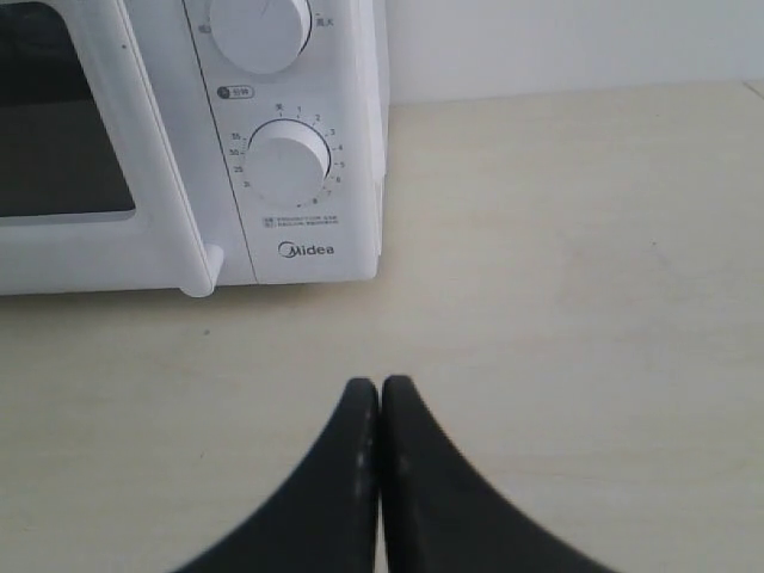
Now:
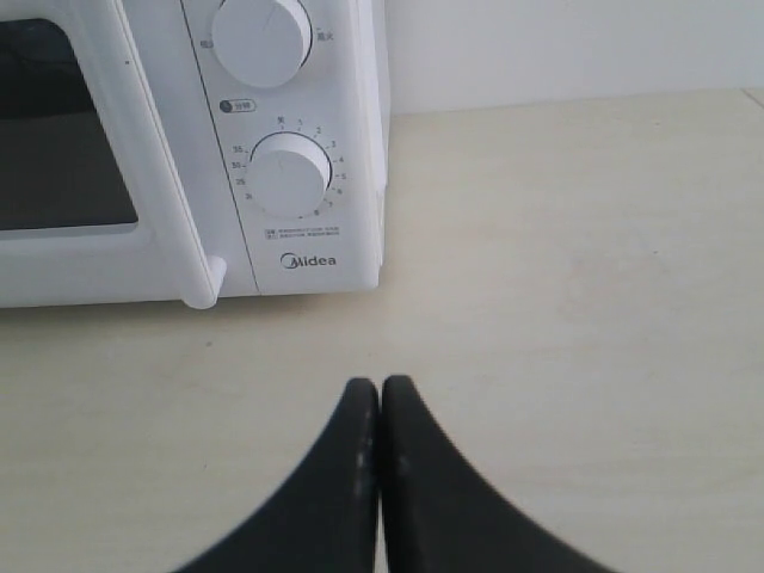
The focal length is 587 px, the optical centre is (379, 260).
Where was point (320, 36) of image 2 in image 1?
[319, 21]
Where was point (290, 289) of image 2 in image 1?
[288, 278]
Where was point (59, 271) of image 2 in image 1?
[55, 258]
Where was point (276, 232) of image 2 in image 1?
[274, 220]
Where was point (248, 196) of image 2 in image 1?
[246, 184]
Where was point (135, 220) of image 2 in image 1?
[132, 207]
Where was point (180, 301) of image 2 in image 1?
[178, 289]
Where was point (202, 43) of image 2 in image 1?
[200, 28]
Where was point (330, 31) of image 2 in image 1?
[329, 17]
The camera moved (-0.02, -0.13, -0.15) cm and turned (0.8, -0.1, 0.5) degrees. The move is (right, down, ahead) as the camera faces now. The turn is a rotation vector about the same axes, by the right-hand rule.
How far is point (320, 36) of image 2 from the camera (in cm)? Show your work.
In image 1: (319, 21)
Lens distortion: small
With the camera's turn undone = (319, 21) rotated by (-0.8, 0.1, -0.5) degrees = (318, 31)
Parallax in y = 31 - 36 = -5 px, too small to triangulate
Depth ~ 29.1 cm
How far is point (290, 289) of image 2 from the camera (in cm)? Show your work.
In image 1: (288, 278)
Lens distortion: small
With the camera's turn undone = (288, 278) rotated by (-0.8, 0.1, -0.5) degrees = (289, 287)
Parallax in y = 287 - 289 = -2 px, too small to triangulate
Depth ~ 39.5 cm
